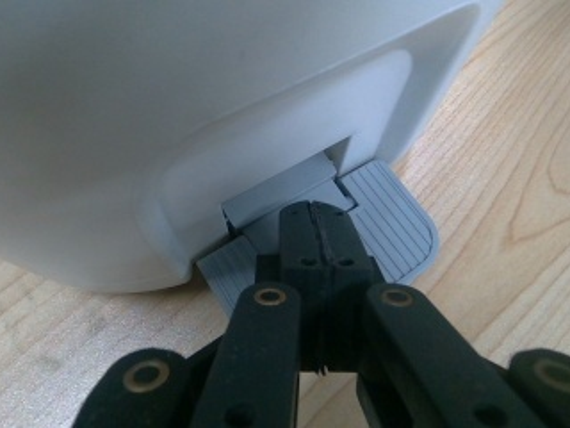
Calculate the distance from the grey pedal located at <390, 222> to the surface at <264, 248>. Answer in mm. approx. 33 mm
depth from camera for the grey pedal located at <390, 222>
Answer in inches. approx. 4.0 in
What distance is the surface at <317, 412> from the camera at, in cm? approx. 10.8 cm
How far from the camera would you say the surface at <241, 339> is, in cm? approx. 6.0 cm
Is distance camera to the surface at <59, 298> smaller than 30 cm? yep
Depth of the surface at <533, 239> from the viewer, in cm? approx. 13.2 cm
